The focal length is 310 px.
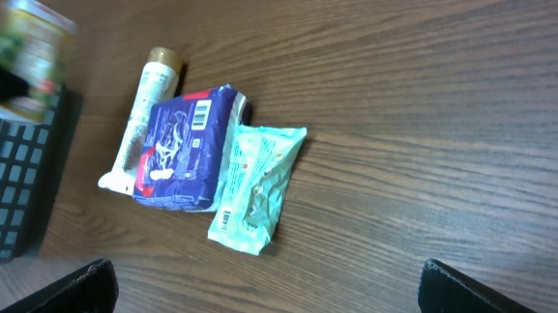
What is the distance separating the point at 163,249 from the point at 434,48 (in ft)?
1.19

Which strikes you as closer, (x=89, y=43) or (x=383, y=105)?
(x=383, y=105)

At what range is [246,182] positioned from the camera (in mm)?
298

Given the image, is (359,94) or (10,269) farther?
(10,269)

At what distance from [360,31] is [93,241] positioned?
46.8 centimetres

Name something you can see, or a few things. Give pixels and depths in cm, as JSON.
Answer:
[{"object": "teal packet", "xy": [254, 186], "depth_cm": 29.3}, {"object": "purple packet", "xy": [184, 145], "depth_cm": 32.2}, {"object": "basket", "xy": [8, 184], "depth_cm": 49.5}, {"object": "tube", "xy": [144, 116], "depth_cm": 38.2}]

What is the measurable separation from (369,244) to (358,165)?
0.07 m

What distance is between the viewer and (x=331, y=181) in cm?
29.0

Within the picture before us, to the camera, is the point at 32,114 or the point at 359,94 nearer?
the point at 359,94

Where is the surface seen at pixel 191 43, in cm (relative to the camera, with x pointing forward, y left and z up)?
(46.3, 13.0, 16.7)

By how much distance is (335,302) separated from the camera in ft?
0.85

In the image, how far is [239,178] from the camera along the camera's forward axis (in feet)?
0.99

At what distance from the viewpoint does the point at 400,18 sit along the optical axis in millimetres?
298

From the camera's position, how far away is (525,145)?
0.22 metres

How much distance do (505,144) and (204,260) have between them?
296 millimetres

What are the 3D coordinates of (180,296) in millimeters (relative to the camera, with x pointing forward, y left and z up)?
(347, 112, -159)

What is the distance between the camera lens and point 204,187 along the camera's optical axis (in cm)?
29.7

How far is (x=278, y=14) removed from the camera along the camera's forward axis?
0.38 metres
